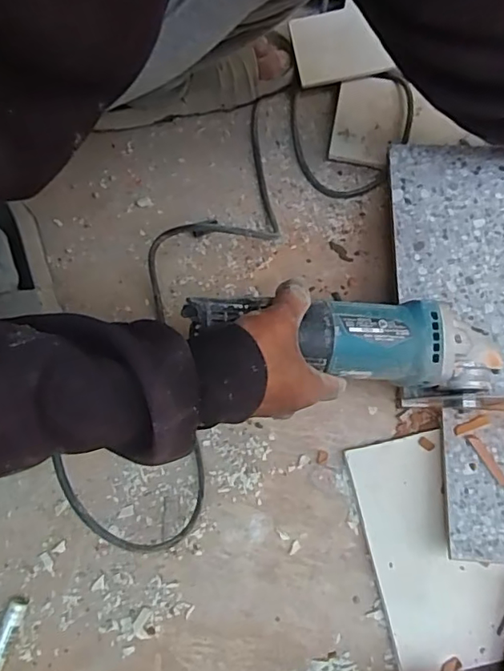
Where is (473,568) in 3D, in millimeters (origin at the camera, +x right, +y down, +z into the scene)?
(193, 203, 464)

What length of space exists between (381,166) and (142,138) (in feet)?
0.872

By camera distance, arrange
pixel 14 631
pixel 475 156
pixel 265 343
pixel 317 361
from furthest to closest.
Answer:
pixel 475 156 > pixel 14 631 > pixel 317 361 > pixel 265 343

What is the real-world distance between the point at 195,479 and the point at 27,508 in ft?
0.506

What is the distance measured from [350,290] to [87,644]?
1.328 ft

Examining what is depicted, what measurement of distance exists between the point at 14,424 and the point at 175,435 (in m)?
0.084

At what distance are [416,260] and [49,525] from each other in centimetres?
41.1

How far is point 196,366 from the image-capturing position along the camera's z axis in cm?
30.5

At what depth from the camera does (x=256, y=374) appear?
331 mm

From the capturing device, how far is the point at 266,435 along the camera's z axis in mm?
512

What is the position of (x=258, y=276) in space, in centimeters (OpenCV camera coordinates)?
(0.7, -6.0, 56.7)

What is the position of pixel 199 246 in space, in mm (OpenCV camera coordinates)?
(-55, -93, 577)

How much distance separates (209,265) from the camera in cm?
57.2

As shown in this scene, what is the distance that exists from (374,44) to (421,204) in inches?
9.16

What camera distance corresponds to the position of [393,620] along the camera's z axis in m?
0.449

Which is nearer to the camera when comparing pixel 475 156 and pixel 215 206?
pixel 475 156

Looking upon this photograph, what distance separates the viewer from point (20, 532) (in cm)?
48.7

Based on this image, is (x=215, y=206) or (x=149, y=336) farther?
(x=215, y=206)

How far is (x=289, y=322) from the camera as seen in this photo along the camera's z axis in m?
0.355

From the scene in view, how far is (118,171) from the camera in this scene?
610 millimetres

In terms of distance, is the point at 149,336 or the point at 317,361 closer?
the point at 149,336

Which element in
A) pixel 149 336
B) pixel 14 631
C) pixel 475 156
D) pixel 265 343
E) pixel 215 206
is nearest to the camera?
pixel 149 336

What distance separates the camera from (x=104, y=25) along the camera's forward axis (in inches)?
8.70
